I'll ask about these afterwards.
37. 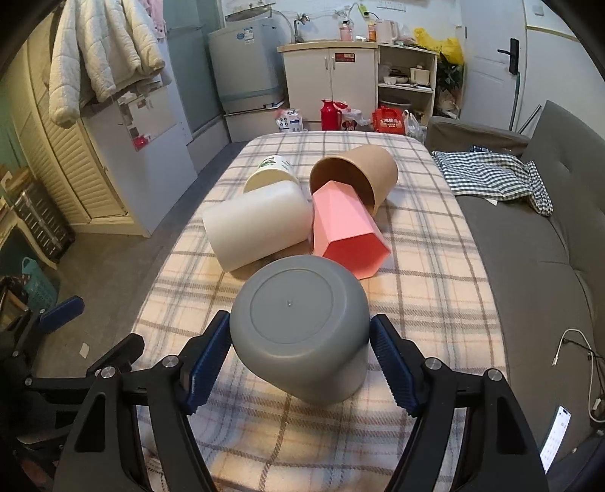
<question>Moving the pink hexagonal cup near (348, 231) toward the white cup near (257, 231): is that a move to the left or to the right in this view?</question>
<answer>left</answer>
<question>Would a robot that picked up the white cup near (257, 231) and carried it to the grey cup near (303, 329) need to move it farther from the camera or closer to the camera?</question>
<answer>closer</answer>
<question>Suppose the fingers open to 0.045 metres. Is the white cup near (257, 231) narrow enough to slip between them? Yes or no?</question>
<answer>No</answer>
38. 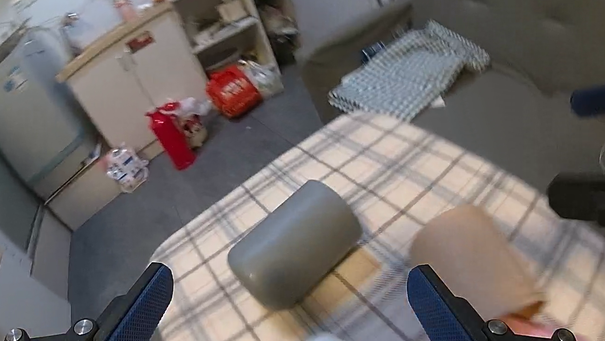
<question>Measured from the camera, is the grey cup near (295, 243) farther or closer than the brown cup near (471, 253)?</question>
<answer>farther</answer>
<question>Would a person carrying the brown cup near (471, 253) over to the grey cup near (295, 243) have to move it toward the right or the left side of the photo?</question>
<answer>left</answer>
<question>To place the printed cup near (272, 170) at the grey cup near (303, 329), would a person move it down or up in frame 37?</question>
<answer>down</answer>
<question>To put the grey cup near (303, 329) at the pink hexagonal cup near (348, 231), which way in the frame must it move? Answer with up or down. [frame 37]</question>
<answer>up</answer>
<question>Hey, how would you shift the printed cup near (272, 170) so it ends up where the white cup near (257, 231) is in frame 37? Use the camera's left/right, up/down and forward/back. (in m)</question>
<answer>left: 0.008, down: 0.073, back: 0.035</answer>
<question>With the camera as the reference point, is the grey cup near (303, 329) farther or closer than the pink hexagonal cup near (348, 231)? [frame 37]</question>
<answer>closer</answer>
